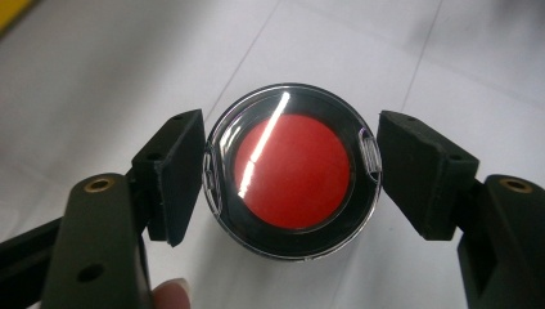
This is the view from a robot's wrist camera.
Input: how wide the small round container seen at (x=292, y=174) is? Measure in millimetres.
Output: 57 millimetres
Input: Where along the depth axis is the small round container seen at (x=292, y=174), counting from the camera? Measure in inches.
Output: 3.6 inches
